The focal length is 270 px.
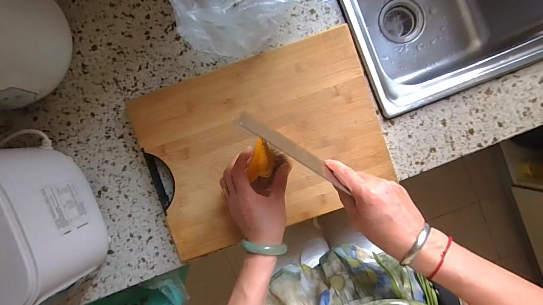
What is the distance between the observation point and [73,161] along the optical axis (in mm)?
481

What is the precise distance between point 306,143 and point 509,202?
48.66 inches

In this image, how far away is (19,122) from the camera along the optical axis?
19.12 inches

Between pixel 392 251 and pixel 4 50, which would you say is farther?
pixel 4 50

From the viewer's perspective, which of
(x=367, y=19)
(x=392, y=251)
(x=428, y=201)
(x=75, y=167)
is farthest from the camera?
(x=428, y=201)

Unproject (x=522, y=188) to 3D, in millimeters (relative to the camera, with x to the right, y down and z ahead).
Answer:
(1020, 145, 1109)

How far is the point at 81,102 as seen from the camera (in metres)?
0.489

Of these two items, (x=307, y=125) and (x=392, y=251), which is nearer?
(x=392, y=251)

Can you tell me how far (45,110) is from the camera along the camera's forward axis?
19.38 inches

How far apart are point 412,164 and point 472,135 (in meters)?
0.116

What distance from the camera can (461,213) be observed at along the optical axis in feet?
4.352

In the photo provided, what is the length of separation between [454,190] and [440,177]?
8.6cm

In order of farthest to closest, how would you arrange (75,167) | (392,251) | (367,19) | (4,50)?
1. (367,19)
2. (75,167)
3. (4,50)
4. (392,251)

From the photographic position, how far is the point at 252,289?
0.352 m

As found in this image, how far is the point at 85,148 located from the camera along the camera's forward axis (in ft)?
1.618

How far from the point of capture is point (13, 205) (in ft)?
1.105

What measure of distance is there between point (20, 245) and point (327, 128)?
0.450 m

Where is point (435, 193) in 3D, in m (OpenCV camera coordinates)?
(0.823, 0.205, 1.366)

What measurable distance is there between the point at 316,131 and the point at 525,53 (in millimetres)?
391

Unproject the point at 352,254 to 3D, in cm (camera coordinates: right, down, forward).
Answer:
(13.4, 16.9, 45.0)

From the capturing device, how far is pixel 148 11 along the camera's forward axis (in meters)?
0.479

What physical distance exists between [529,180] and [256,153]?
1269mm
